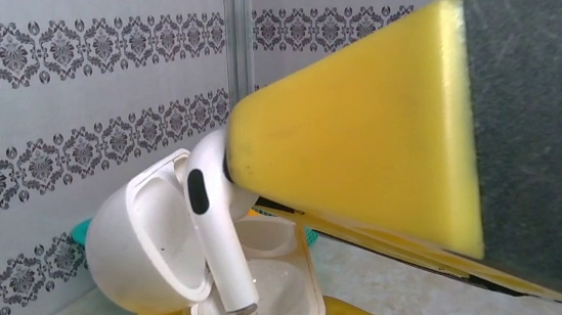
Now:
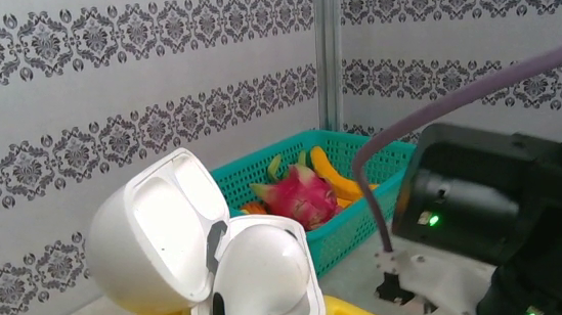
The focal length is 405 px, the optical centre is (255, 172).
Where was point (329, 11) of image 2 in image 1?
[240, 35]
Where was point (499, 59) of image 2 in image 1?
hidden
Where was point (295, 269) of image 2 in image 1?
moved
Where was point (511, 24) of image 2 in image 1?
hidden
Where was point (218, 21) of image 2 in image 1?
[116, 44]
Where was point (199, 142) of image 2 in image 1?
[95, 178]
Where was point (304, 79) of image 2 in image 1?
[215, 104]
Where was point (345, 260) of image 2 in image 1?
hidden
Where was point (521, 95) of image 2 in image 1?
hidden
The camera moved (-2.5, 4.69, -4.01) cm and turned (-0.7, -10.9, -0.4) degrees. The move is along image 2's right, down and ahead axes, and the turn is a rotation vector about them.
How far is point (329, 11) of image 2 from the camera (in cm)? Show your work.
Match in image 1: (240, 35)
Lens distortion: small
Without the rotation = (240, 35) rotated by (0.7, 10.9, 0.4) degrees = (319, 28)
Disparity in y = 28 - 11 = 17 px
Pixels from centre = 28 - 172 = -144 px
Depth = (focal length × move down - pixels from centre × move ahead) / disparity = (405 × 4.69 - (-144) × (-4.01)) / 17 = (1899.45 - 577.44) / 17 = 1322.01 / 17 = 77.8 cm
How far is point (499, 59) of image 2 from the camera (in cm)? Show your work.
Match in image 1: hidden, so can't triangulate
Estimated depth ≈ 61.2 cm
